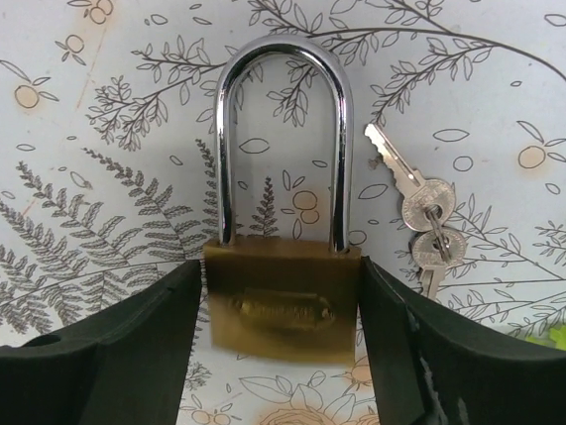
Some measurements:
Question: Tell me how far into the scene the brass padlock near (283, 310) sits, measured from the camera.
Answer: 5.6 in

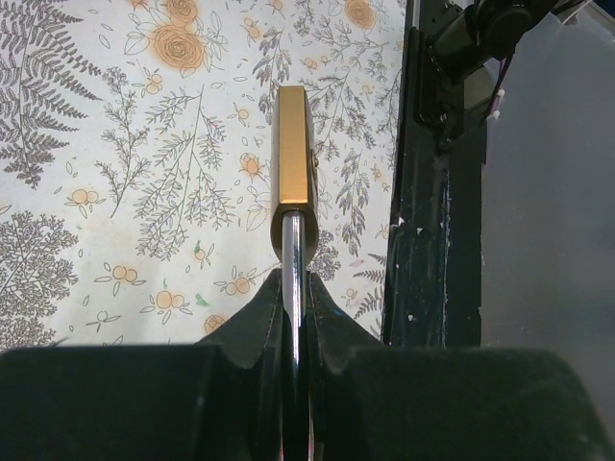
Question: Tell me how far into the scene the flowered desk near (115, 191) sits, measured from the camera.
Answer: 10.9 in

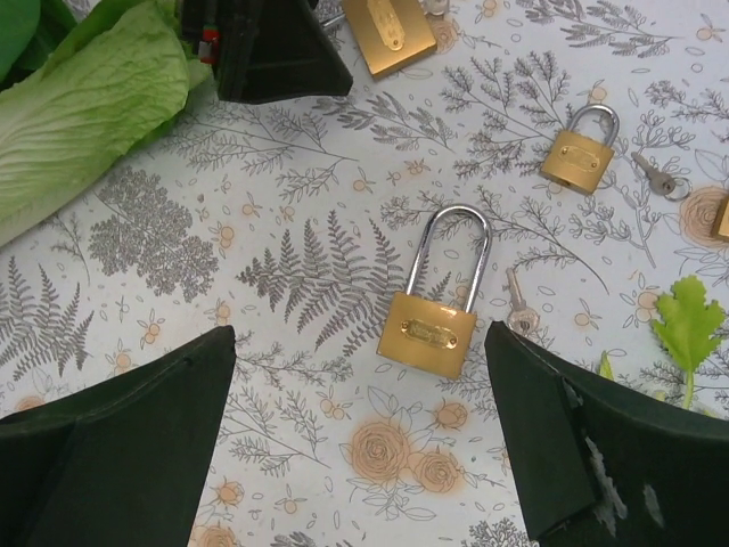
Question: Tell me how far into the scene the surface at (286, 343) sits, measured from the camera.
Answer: 12.9 in

